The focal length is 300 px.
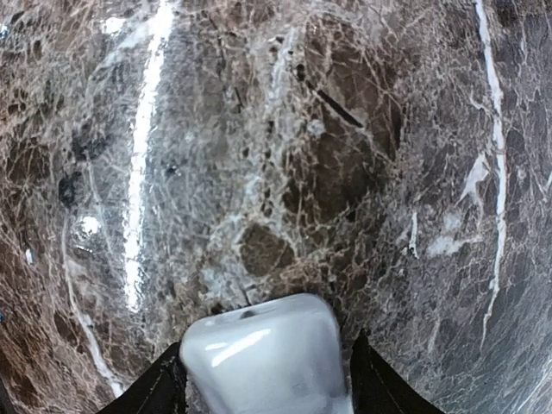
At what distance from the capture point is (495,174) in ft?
0.300

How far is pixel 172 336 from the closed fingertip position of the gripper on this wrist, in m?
0.035

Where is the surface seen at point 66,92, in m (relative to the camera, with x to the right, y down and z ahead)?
(-0.065, -0.037, 0.076)

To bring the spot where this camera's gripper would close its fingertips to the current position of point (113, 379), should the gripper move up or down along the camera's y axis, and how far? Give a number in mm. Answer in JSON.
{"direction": "down", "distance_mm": 19}

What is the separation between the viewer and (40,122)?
0.251 ft

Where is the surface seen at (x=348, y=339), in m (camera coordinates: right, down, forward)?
(0.029, 0.048, 0.099)

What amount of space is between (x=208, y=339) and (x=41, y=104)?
9.5 cm

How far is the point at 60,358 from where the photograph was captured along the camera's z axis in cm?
9.3

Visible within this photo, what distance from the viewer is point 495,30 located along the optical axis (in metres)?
0.081

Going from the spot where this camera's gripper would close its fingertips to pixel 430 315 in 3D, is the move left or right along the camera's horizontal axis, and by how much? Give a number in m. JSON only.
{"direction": "right", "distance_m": 0.064}

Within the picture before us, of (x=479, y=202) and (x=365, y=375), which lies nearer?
(x=365, y=375)

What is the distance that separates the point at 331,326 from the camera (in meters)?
0.086

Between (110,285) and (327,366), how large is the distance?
76 millimetres

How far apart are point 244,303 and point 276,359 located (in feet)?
0.069

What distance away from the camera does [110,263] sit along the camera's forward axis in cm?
8.7

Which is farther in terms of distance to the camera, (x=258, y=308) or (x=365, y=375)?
(x=258, y=308)

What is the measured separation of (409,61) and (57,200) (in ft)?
0.413

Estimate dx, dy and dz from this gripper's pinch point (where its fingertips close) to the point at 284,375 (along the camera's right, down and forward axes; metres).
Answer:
(0.005, 0.000, -0.013)

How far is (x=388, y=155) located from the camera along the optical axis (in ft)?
0.286

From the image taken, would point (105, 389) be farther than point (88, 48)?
Yes

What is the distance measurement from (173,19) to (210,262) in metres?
0.077

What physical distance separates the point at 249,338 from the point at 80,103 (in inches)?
3.56

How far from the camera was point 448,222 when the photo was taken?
3.67 inches

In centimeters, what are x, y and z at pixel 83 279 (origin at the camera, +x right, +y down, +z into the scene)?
(-6.4, 2.5, 8.7)

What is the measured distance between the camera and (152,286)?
0.089 meters
